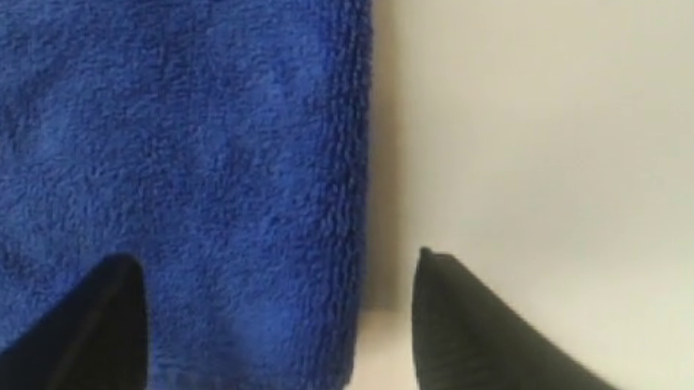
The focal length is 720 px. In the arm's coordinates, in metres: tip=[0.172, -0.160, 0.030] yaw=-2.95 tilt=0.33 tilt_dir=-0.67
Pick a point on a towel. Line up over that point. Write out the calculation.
Towel: pixel (86, 32)
Going straight down, the gripper lands at: (287, 289)
Gap right in the picture ≈ -0.039 m
Gap up in the picture ≈ 0.045 m
Picture right, in the arm's axes = (cos(yaw), sin(yaw)) = (cos(-2.95), sin(-2.95)) = (-0.982, -0.190)
Picture up, in the arm's axes = (-sin(yaw), cos(yaw)) = (0.190, -0.982)
Move = gap right × picture right + gap up × picture up = -0.039 × (-0.982, -0.190) + 0.045 × (0.190, -0.982) = (0.047, -0.037) m
Goal = tip + move = (0.172, -0.160) + (0.047, -0.037) = (0.219, -0.197) m
Length of the move = √(0.047² + (-0.037)²) = 0.060 m
Lined up to begin with (within 0.02 m)? 0.060 ≥ 0.02, so no
